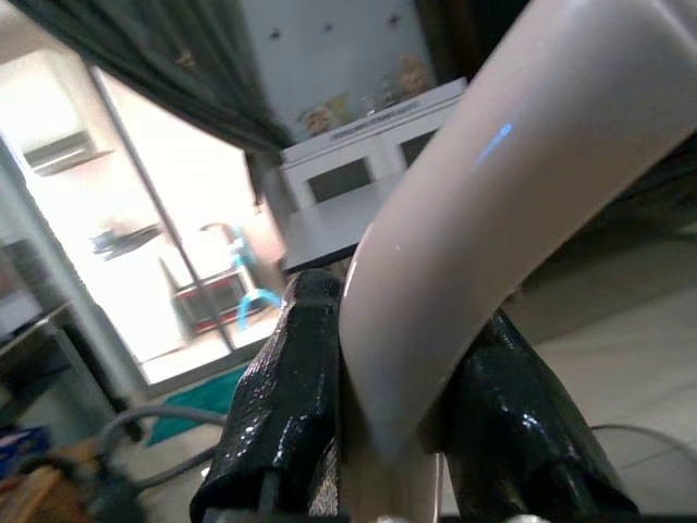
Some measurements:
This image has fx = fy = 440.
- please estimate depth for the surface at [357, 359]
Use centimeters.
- about 6.4 cm
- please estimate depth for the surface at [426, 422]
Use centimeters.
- about 6.6 cm
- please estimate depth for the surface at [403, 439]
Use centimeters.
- about 6.7 cm
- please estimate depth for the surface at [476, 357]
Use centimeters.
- about 6.1 cm
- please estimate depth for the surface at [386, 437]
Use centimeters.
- about 6.7 cm
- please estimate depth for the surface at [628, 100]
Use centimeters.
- about 7.2 cm
